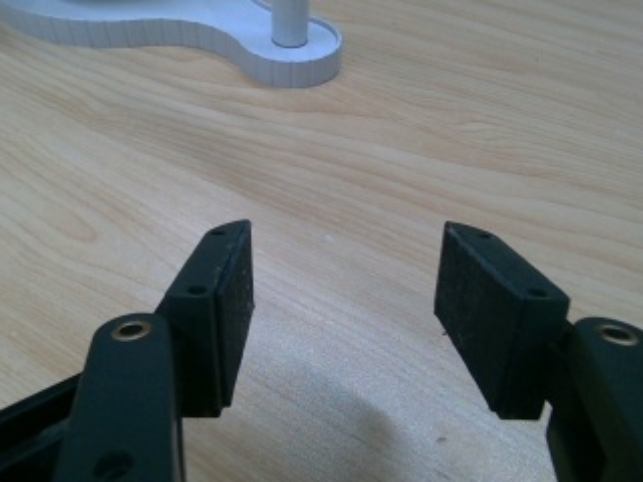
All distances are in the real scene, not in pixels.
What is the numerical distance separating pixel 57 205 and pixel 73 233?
0.017 m

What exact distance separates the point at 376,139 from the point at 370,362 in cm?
11.5

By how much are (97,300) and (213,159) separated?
0.079 meters

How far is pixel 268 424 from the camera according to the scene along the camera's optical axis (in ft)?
0.394

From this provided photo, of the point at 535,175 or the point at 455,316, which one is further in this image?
the point at 535,175

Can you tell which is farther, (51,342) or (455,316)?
(51,342)

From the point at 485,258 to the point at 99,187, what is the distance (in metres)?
0.152

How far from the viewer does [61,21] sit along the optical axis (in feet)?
0.778

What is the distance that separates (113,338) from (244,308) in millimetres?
33

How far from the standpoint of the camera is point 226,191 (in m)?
0.178

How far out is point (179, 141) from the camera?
19.7 cm

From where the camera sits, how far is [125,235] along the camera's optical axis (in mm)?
159

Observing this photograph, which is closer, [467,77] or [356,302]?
[356,302]

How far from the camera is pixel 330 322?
14.3 cm

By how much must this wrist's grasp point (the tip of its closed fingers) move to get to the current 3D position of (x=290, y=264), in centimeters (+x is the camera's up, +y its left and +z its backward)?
(0.0, 1.7, -4.4)

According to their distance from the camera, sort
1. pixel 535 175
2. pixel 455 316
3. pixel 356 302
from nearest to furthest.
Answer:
pixel 455 316
pixel 356 302
pixel 535 175

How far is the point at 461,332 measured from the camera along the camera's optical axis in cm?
9.6

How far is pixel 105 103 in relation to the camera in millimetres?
211

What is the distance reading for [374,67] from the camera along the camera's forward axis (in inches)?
10.06

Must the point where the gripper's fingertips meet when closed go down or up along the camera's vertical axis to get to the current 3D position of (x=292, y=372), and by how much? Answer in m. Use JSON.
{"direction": "down", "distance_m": 0.031}

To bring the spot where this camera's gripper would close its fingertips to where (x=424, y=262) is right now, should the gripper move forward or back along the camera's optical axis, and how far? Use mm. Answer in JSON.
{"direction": "forward", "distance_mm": 51}

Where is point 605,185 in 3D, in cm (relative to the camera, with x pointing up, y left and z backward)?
(2.5, -13.1, -20.3)

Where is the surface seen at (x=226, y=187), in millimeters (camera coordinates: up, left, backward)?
(22, 40, -180)

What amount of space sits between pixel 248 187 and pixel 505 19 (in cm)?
25.5

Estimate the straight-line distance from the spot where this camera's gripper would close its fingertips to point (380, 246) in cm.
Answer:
5.7

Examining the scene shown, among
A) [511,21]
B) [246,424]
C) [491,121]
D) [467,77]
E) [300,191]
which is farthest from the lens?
[511,21]

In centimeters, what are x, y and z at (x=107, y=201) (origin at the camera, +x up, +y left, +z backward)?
(1.5, 8.4, -16.9)
